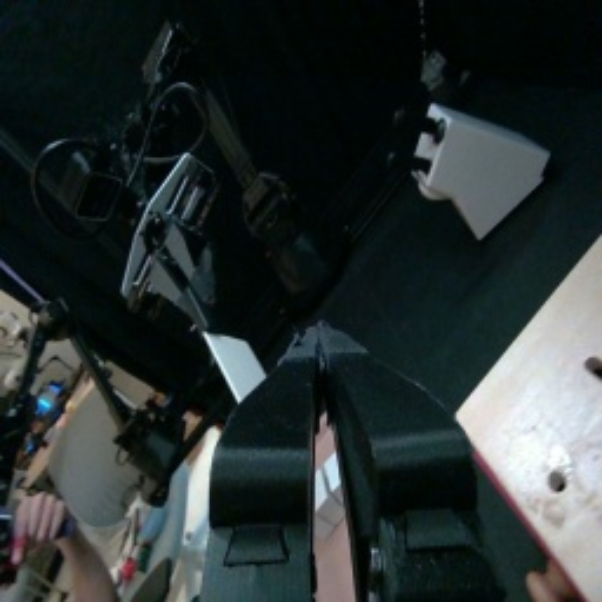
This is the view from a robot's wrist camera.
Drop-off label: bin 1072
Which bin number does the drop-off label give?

The drop-off label gives bin 1072.

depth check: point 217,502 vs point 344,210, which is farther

point 344,210

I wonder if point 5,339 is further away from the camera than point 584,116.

yes

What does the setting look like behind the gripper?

It looks like a robot workspace with dark, black surroundings and a cluttered area at the lower left.

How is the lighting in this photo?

The lighting is dim and much of the scene is dark, with brighter patches at the lower left and right.

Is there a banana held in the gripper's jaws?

No, there isn't.

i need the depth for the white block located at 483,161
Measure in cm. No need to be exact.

45cm

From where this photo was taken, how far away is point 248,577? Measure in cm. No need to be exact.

7cm

